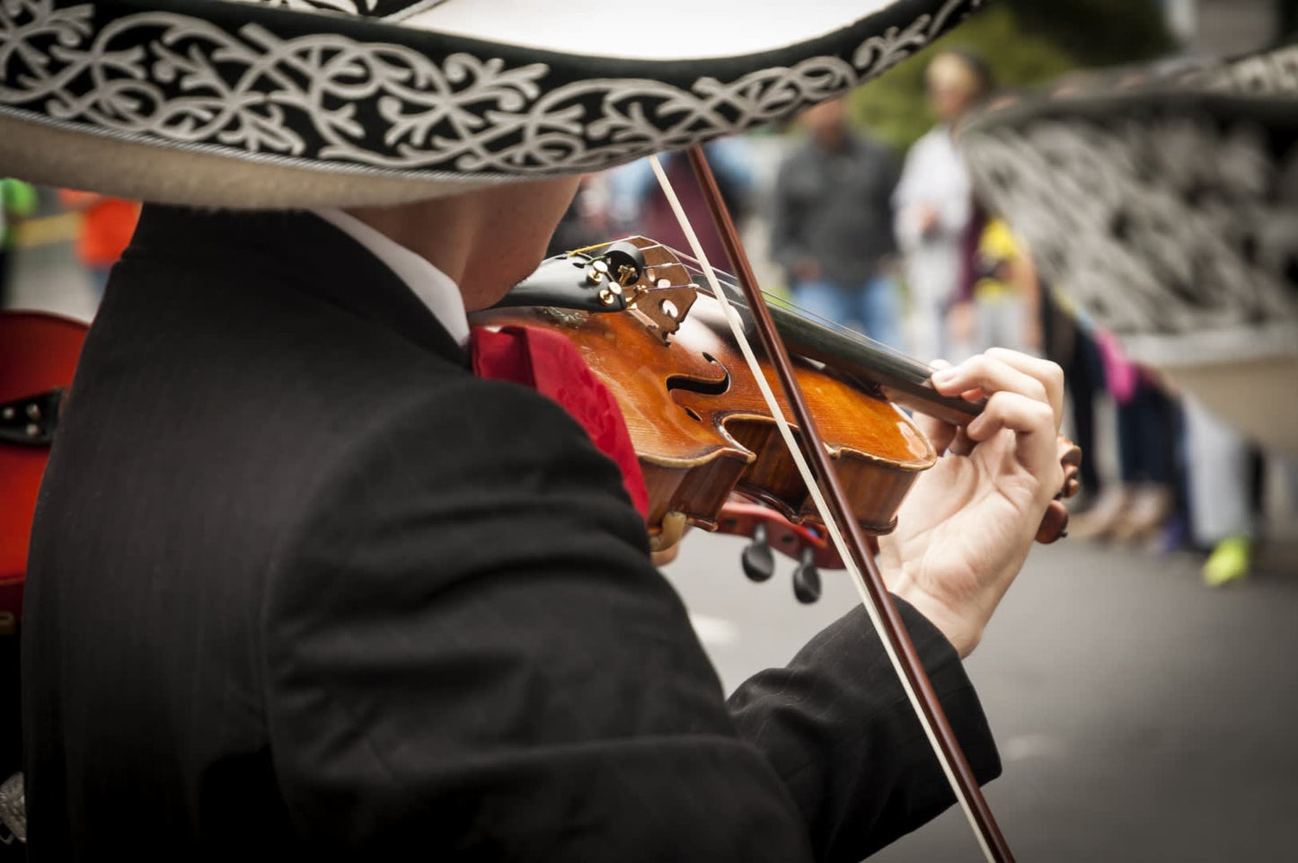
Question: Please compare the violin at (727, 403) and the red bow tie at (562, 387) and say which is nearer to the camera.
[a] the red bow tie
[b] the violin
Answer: a

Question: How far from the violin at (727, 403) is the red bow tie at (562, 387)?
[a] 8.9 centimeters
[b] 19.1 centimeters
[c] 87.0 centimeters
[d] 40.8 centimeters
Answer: b

